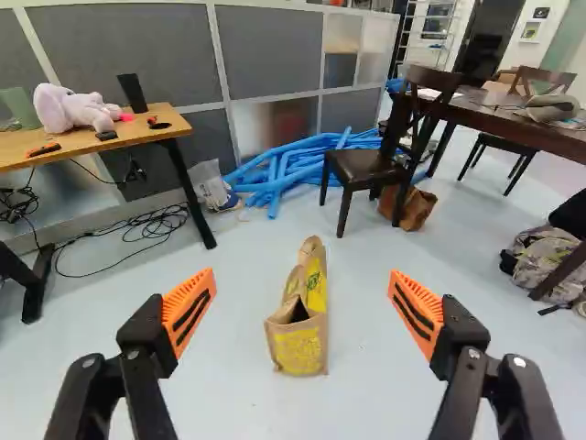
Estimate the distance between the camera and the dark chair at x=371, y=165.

about 4.4 feet

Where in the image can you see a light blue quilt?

I can't answer that: there isn't a light blue quilt in the photo.

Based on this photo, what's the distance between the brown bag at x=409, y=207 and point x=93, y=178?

about 6.7 feet

